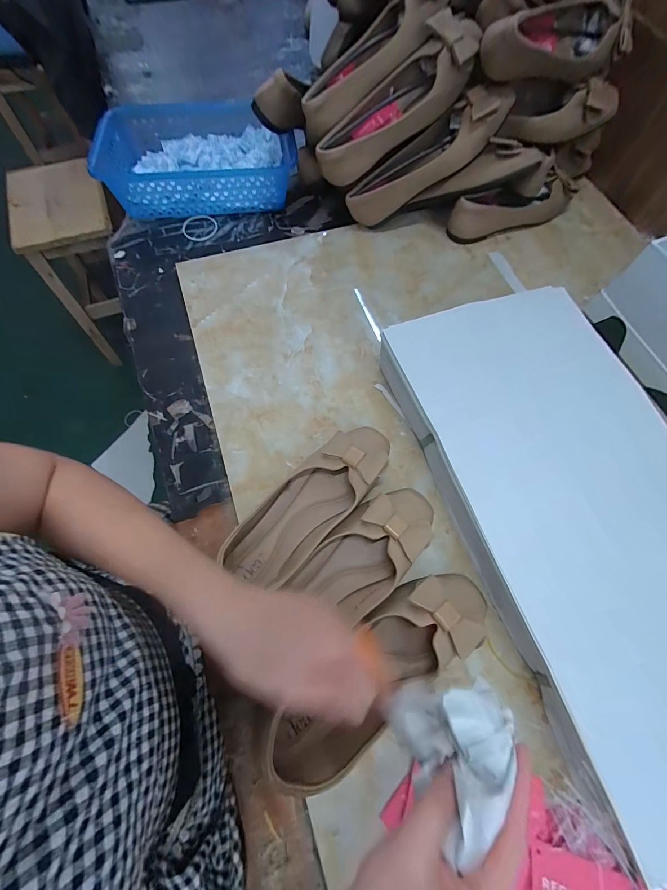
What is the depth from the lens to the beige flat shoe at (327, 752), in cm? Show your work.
Edges: (273, 776), (474, 583)
Real size across the view ≈ 26.8 cm
Size in pixels = √((474 - 273)² + (776 - 583)²) = 279 px
Focal length ≈ 350 px
Distance from the camera = focal length · real size / size in pixels = 350 · 26.8 / 279 = 33.6 cm
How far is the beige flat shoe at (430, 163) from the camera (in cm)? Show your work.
Edges: (356, 222), (511, 90)
Real size across the view ≈ 31.6 cm
Size in pixels = √((511 - 356)² + (222 - 90)²) = 204 px
Distance from the camera = focal length · real size / size in pixels = 350 · 31.6 / 204 = 54.2 cm
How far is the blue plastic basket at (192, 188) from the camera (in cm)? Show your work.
Edges: (87, 165), (296, 156)
Real size across the view ≈ 37.9 cm
Size in pixels = √((296 - 87)² + (165 - 156)²) = 209 px
Distance from the camera = focal length · real size / size in pixels = 350 · 37.9 / 209 = 63.5 cm
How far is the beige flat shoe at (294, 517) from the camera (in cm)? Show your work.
Edges: (374, 429), (239, 576)
Real size across the view ≈ 23.4 cm
Size in pixels = √((374 - 239)² + (576 - 429)²) = 200 px
Distance from the camera = focal length · real size / size in pixels = 350 · 23.4 / 200 = 40.9 cm
